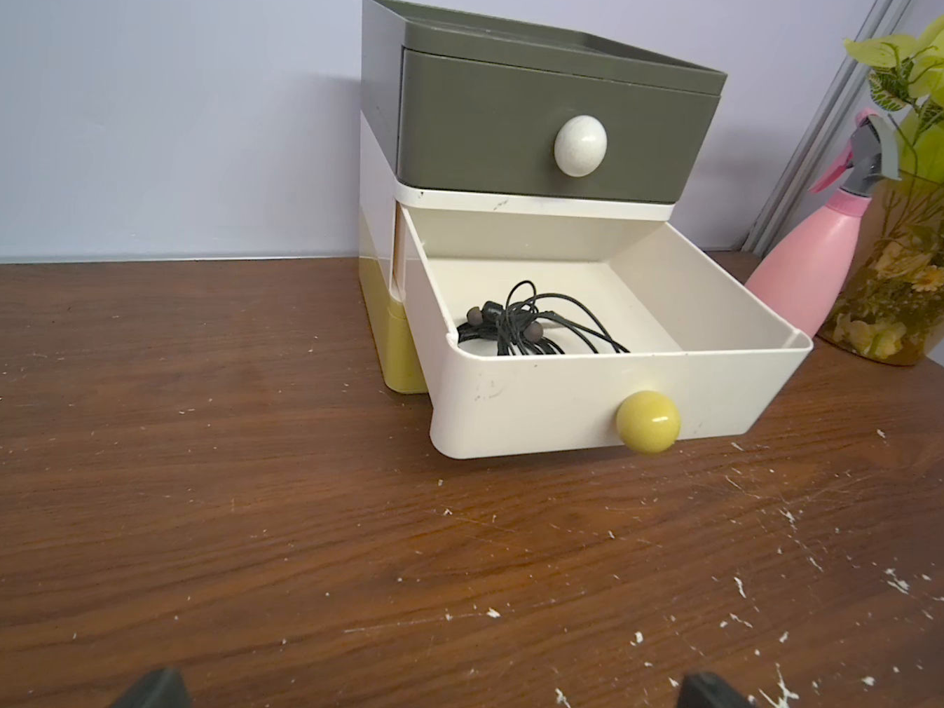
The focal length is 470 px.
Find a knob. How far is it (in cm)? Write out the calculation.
Position in the image: (579, 141)
Endpoints: (554, 146), (606, 146)
Span in pixels = 606 - 554 = 52 px
Actual span ≈ 2.9 cm
Distance = focal length × actual span / span in pixels = 470 × 2.9 / 52 = 26.2 cm
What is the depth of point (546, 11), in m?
0.481
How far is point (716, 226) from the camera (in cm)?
73.3
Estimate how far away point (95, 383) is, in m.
0.341
